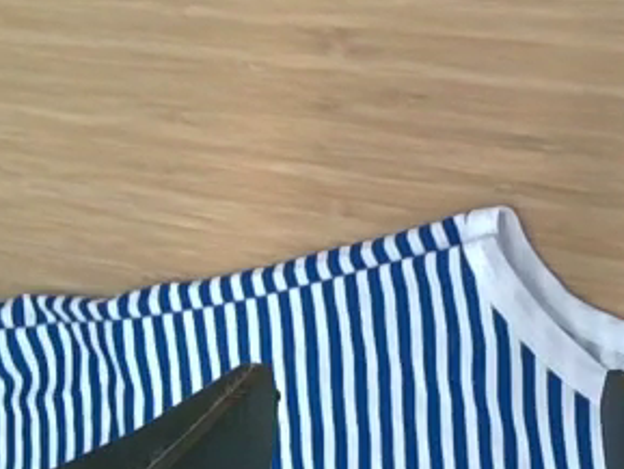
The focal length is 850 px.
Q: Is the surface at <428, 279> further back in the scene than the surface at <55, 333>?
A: No.
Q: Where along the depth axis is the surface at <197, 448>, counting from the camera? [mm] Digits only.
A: 105
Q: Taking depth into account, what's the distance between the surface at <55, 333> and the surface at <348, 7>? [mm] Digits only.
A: 187
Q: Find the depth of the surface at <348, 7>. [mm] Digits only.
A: 338
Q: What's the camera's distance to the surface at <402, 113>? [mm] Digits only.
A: 323
